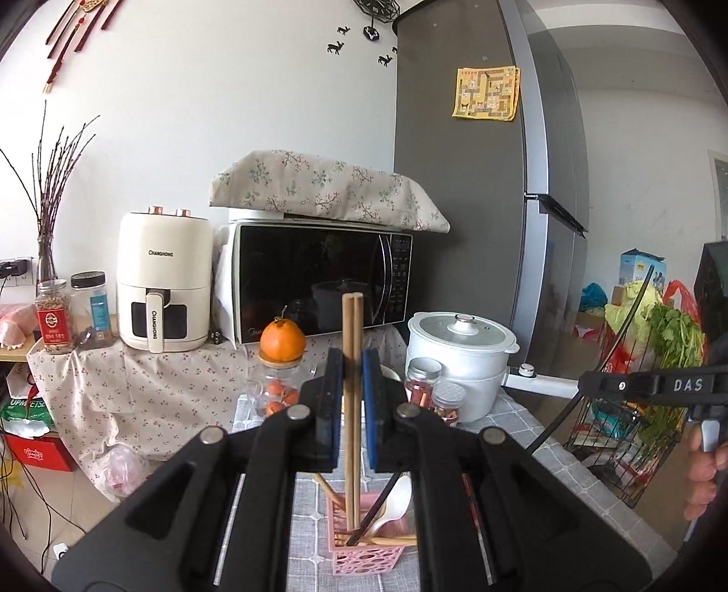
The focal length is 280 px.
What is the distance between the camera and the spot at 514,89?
The spot at 514,89 sits about 0.548 meters away.

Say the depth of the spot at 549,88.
Somewhere near 0.542 meters.

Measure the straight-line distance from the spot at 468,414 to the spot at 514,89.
~0.847 meters

